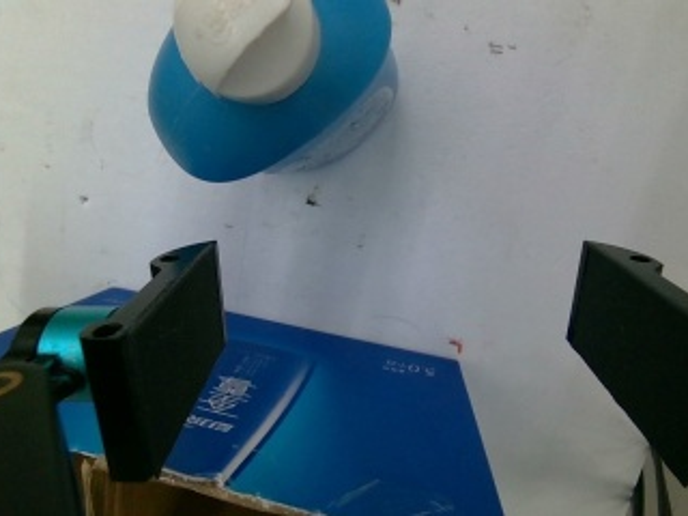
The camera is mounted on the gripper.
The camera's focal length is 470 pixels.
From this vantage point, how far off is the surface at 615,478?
approximately 32.2 centimeters
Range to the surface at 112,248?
approximately 32.3 centimeters
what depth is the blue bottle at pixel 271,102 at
approximately 12.1 centimeters
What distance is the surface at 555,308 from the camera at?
approximately 30.1 centimeters
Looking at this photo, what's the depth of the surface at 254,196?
approximately 30.6 centimeters
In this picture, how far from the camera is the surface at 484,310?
approximately 30.7 centimeters
